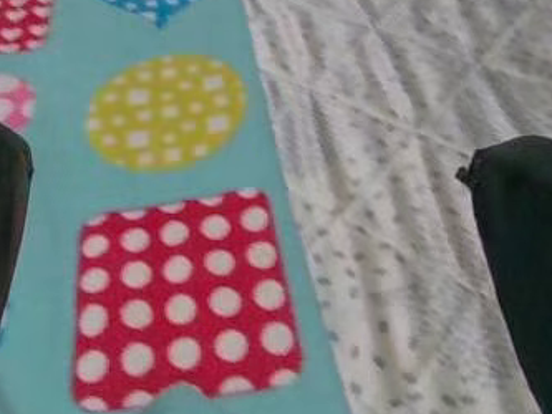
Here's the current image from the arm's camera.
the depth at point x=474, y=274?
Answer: 45 centimetres
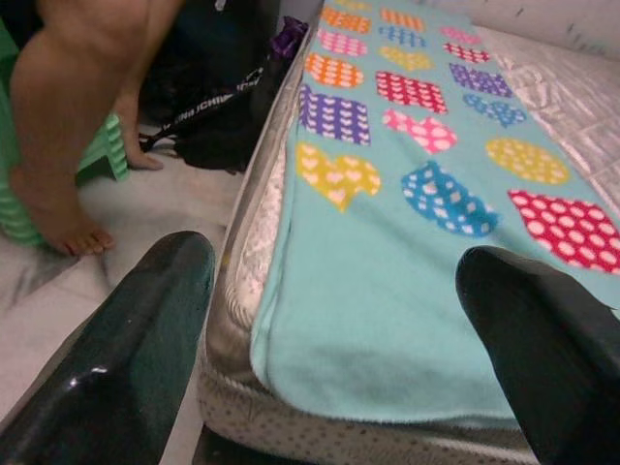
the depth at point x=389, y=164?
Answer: 55 centimetres
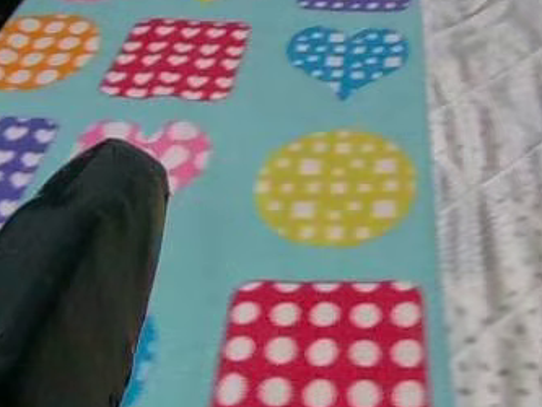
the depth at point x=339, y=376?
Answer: 44 centimetres
